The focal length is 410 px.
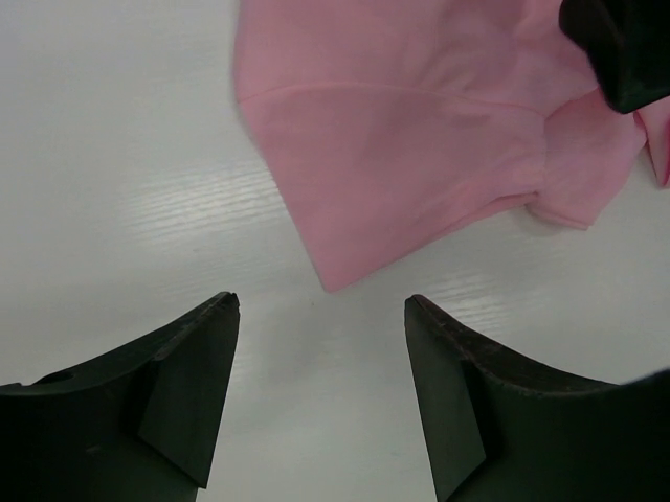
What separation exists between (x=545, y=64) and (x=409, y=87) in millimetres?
84

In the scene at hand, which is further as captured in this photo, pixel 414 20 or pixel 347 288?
pixel 347 288

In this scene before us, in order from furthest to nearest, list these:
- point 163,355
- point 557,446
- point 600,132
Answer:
point 600,132, point 163,355, point 557,446

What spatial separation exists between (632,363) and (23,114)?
16.82 inches

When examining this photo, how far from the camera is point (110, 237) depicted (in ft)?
0.84

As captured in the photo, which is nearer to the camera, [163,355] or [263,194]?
[163,355]

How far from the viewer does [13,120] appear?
245 millimetres

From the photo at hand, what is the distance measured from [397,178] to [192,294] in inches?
5.87

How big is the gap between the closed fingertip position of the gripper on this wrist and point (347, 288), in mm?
117

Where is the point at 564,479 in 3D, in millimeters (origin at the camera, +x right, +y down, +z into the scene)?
(29, 28, 52)

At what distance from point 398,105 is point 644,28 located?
0.432ft

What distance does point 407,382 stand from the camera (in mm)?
273

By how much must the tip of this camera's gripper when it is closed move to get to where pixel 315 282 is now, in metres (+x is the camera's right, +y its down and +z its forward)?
(-0.009, 0.000, 0.114)

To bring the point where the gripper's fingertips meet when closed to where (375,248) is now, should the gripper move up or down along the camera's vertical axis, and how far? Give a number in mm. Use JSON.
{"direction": "up", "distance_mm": 22}

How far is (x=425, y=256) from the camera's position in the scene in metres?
0.27

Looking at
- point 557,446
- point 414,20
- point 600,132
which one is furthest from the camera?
point 600,132

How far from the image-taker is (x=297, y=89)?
24.5 cm

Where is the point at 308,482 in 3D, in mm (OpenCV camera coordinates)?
(-20, 153, 275)

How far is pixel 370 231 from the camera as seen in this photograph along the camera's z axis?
261mm

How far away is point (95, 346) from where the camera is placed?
260mm

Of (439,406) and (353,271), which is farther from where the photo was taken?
(353,271)

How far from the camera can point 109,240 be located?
25.5cm

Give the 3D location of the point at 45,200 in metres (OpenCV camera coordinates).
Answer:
(-0.181, -0.035, 0.251)

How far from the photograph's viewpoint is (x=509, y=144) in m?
0.24

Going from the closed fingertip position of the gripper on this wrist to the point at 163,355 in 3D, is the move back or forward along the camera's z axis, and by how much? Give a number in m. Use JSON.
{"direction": "back", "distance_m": 0.060}

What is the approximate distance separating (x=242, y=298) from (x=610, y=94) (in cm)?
21.6

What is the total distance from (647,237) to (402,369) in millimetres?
188
